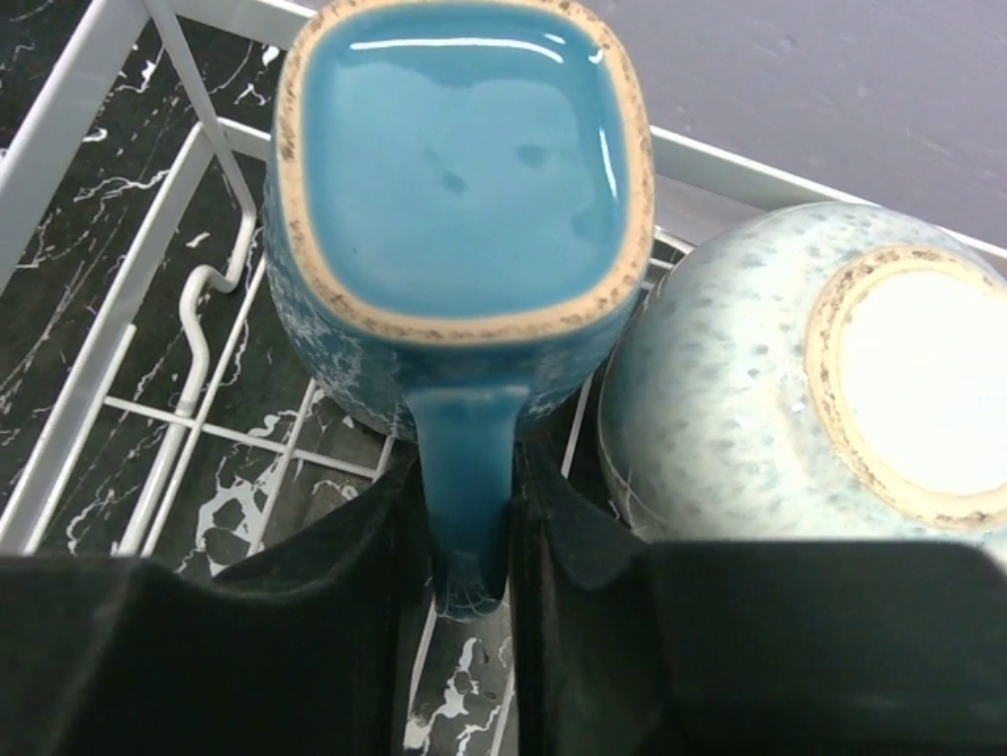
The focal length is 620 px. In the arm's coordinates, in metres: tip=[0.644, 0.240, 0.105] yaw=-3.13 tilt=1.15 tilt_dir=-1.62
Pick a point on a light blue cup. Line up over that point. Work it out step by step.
Light blue cup: at (460, 185)
Going straight down, the gripper lands at: (471, 453)
Gap right in the picture ~ -0.011 m
Gap up in the picture ~ 0.026 m
Picture right, in the arm's axes = (cos(yaw), sin(yaw)) = (cos(-3.13), sin(-3.13)) = (-1.000, -0.012)
Picture up, in the arm's axes = (-sin(yaw), cos(yaw)) = (0.012, -1.000)
Move = gap right * picture right + gap up * picture up = -0.011 * (-1.000, -0.012) + 0.026 * (0.012, -1.000) = (0.011, -0.026) m
Target = tip + move = (0.644, 0.240) + (0.011, -0.026) = (0.655, 0.214) m
Length of the move = sqrt(0.011**2 + (-0.026)**2) = 0.028 m
Lined up already (within 0.02 m)? 0.028 >= 0.02, so no
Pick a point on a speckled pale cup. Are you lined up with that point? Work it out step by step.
Speckled pale cup: at (806, 385)
Going straight down, the gripper lands at: (471, 453)
Gap right in the picture ~ 0.054 m
Gap up in the picture ~ 0.005 m
Picture right, in the arm's axes = (cos(yaw), sin(yaw)) = (cos(-3.13), sin(-3.13)) = (-1.000, -0.012)
Picture up, in the arm's axes = (-sin(yaw), cos(yaw)) = (0.012, -1.000)
Move = gap right * picture right + gap up * picture up = 0.054 * (-1.000, -0.012) + 0.005 * (0.012, -1.000) = (-0.054, -0.006) m
Target = tip + move = (0.644, 0.240) + (-0.054, -0.006) = (0.590, 0.234) m
Length of the move = sqrt((-0.054)**2 + (-0.006)**2) = 0.054 m
Lined up (within 0.02 m)? 0.054 >= 0.02, so no
